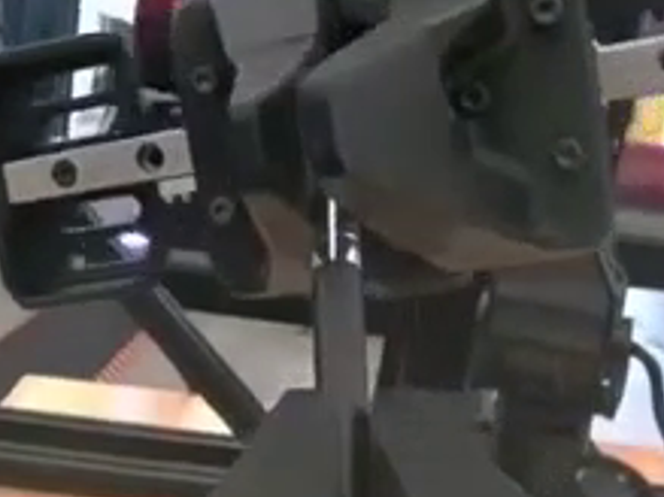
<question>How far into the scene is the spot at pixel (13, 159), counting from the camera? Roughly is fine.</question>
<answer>0.20 metres.</answer>
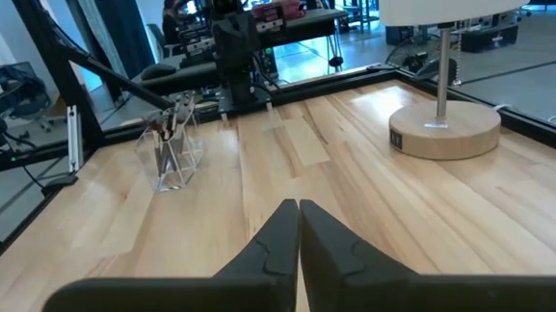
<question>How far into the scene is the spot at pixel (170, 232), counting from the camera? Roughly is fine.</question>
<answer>0.39 metres.</answer>
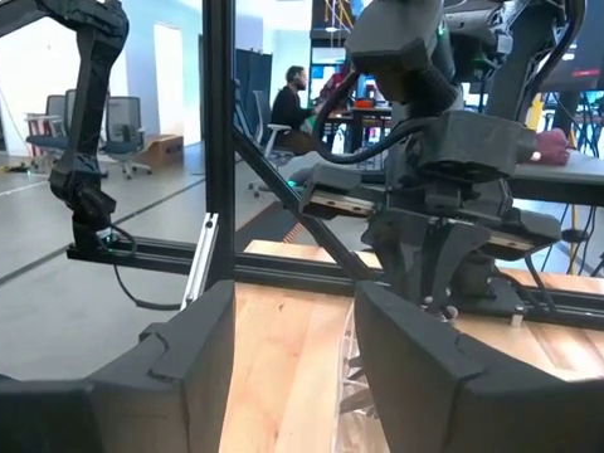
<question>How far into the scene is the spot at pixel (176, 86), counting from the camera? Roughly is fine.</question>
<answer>5.56 metres.</answer>
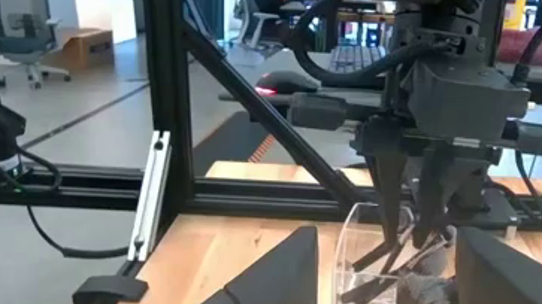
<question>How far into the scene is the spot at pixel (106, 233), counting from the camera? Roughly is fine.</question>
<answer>0.71 metres.</answer>
